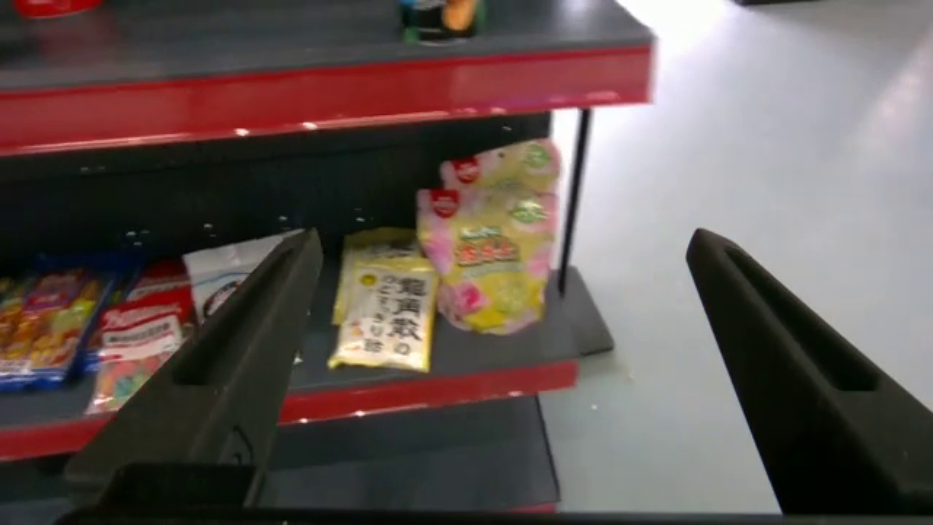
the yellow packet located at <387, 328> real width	12cm
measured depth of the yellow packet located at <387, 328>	65cm
